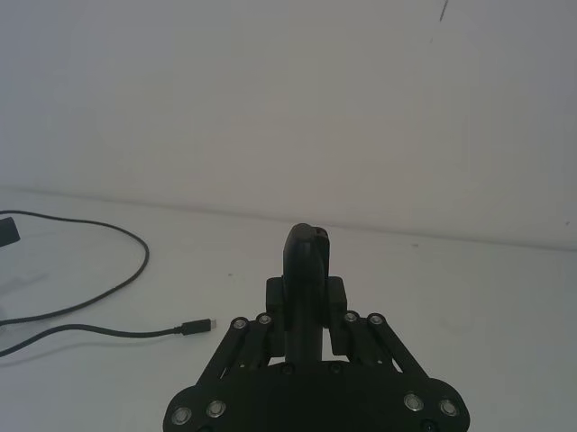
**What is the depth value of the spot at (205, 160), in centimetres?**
60.2 centimetres

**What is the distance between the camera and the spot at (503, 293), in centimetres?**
43.5 centimetres

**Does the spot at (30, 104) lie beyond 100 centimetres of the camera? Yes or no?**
no

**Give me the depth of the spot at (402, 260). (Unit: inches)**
18.9 inches

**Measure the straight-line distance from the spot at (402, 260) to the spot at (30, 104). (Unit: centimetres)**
66.4 centimetres

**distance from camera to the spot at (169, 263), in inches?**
17.9 inches

